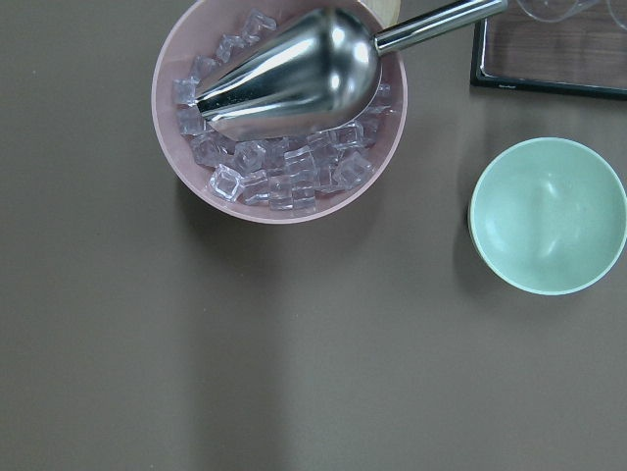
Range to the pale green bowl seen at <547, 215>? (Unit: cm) 43.3 cm.
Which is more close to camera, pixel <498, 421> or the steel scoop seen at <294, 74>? The steel scoop seen at <294, 74>.
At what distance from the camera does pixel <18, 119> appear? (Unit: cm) 45.1 cm.
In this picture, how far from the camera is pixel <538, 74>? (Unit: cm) 43.9 cm.
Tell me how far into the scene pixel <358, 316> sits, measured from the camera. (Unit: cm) 43.8 cm.
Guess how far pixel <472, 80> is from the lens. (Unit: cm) 44.1 cm.
